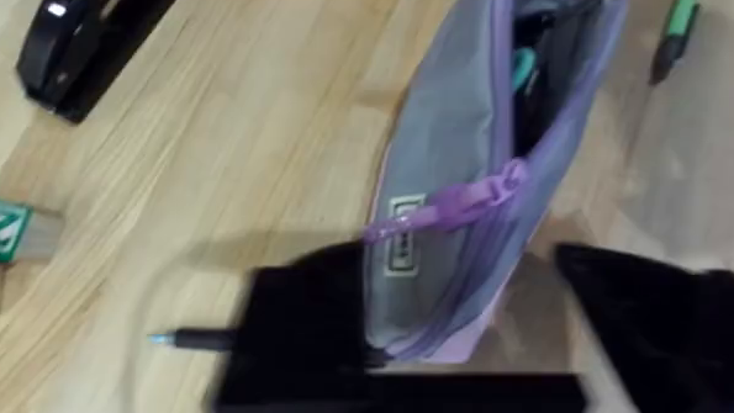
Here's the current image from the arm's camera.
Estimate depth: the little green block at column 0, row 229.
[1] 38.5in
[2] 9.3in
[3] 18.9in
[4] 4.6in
2
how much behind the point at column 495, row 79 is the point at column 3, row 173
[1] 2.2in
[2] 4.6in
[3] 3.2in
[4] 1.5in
3
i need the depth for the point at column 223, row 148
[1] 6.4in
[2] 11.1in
2
